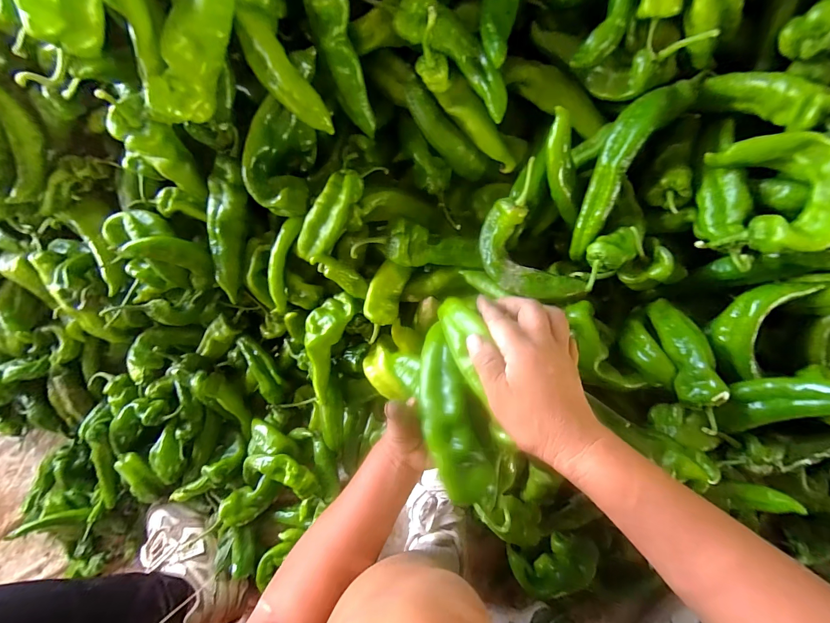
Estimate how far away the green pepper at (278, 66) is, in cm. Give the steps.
Edges: (237, 0), (316, 129)
Physical size ~ 15.0 cm
Apparent size = sqrt((316 - 237)**2 + (129 - 0)**2) = 151 px
Focal length ~ 360 px
Distance = focal length * physical size / apparent size = 360 * 15.0 / 151 = 35.8 cm
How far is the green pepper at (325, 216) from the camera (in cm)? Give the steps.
Edges: (355, 171), (303, 259)
Physical size ~ 12.1 cm
Apparent size = sqrt((355 - 303)**2 + (259 - 171)**2) = 102 px
Distance = focal length * physical size / apparent size = 360 * 12.1 / 102 = 42.7 cm
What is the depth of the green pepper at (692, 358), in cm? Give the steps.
Edges: (658, 299), (715, 433)
Physical size ~ 15.4 cm
Apparent size = sqrt((715 - 658)**2 + (433 - 299)**2) = 146 px
Distance = focal length * physical size / apparent size = 360 * 15.4 / 146 = 38.0 cm
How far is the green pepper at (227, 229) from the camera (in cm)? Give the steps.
Edges: (228, 156), (228, 297)
Physical size ~ 18.0 cm
Apparent size = 297 - 156 = 141 px
Distance = focal length * physical size / apparent size = 360 * 18.0 / 141 = 46.0 cm
